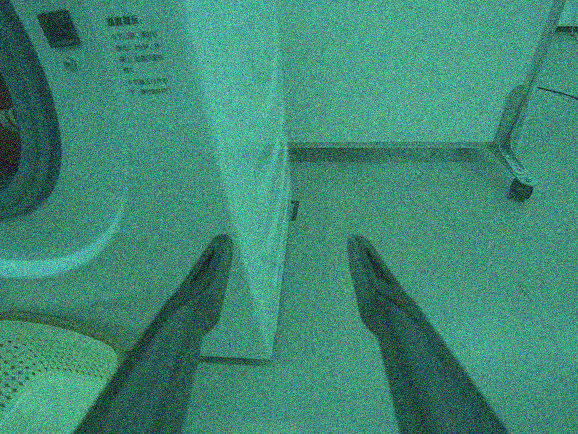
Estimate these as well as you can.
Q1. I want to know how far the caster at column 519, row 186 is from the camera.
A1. ~28.9in.

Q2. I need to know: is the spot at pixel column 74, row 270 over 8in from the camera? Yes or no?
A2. Yes.

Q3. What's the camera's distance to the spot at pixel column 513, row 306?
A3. ~20.3in.

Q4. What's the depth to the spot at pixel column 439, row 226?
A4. ~27.3in.

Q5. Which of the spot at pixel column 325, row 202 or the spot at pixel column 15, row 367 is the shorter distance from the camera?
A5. The spot at pixel column 15, row 367.

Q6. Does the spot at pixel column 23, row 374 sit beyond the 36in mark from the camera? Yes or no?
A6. No.

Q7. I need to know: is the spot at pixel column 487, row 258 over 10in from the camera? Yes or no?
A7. Yes.

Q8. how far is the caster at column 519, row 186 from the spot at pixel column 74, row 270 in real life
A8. ~36.1in.

